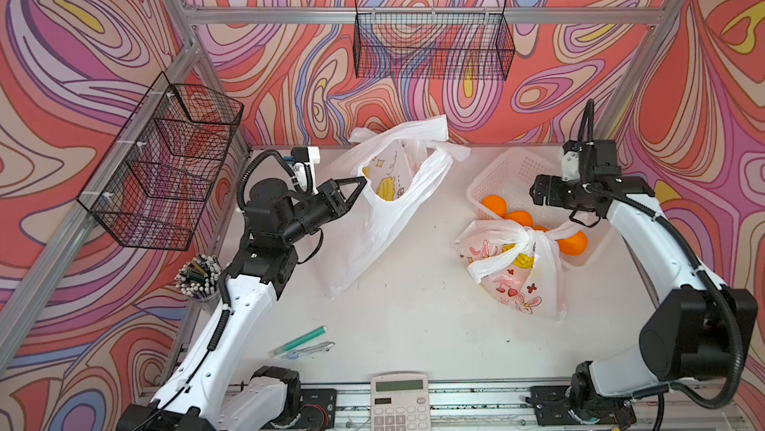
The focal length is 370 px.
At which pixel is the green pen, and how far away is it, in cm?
(275, 350), 81.2 cm
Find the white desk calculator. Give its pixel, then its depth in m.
(401, 410), 0.730 m
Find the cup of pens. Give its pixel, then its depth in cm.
(195, 274), 77.1 cm
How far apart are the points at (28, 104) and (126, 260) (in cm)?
33.6
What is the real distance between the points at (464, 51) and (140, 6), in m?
0.774
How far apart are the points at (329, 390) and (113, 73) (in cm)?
76.5
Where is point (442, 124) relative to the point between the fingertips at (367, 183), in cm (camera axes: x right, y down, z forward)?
15.1, -12.2, 5.0
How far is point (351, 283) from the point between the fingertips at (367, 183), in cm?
25.9
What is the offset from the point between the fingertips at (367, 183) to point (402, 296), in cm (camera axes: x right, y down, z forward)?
6.6, 28.2, 20.1
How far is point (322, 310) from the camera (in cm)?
81.6
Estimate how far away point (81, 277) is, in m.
0.635
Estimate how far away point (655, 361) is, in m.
0.474
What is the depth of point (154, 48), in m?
0.827
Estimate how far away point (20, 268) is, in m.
0.536
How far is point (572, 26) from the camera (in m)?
0.961
